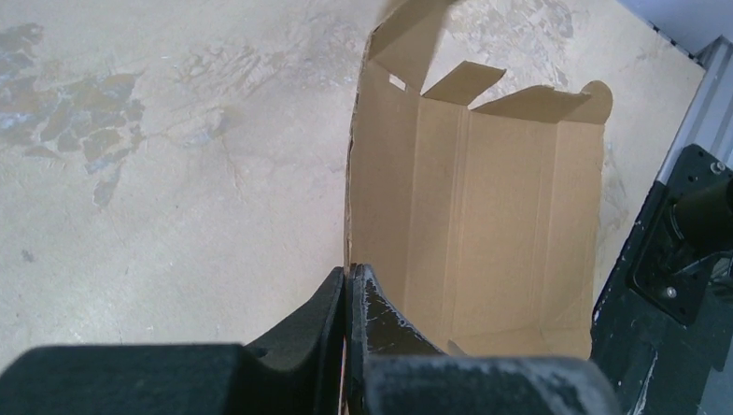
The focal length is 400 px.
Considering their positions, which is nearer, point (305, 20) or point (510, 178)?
point (510, 178)

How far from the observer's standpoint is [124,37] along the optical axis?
1.130ft

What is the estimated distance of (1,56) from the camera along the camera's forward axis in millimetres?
318

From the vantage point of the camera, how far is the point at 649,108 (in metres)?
0.453

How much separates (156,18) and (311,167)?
195mm

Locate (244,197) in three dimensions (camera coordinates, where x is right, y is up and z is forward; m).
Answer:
(-0.097, 0.008, 0.322)

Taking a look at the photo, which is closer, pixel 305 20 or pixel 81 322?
pixel 81 322

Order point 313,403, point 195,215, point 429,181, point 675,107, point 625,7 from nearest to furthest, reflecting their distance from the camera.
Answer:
1. point 313,403
2. point 429,181
3. point 195,215
4. point 675,107
5. point 625,7

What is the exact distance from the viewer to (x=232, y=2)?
1.244 feet

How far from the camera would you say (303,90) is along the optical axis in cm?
36.4

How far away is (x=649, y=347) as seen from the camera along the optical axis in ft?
1.144

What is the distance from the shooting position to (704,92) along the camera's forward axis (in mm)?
480

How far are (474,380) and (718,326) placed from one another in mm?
475

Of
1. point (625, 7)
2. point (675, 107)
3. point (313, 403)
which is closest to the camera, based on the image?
point (313, 403)

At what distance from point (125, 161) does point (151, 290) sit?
0.339 feet

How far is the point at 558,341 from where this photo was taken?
0.328 m

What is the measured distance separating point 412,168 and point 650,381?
287 mm

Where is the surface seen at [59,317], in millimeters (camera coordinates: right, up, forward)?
(-205, -73, 270)

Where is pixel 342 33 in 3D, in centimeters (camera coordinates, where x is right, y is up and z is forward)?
(-2.4, 17.2, 39.5)

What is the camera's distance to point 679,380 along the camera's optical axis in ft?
1.122

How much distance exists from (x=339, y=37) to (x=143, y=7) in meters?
0.176

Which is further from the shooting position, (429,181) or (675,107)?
(675,107)

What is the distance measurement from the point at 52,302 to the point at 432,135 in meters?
0.278
